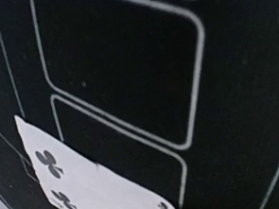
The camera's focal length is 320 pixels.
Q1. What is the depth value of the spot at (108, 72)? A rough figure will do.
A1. About 7 centimeters.

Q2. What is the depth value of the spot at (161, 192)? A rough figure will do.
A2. About 9 centimeters.

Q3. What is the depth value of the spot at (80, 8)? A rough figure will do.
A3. About 6 centimeters.

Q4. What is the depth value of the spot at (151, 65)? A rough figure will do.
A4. About 6 centimeters.

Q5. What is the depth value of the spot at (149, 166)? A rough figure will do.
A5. About 8 centimeters.

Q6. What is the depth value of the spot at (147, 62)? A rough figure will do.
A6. About 6 centimeters.

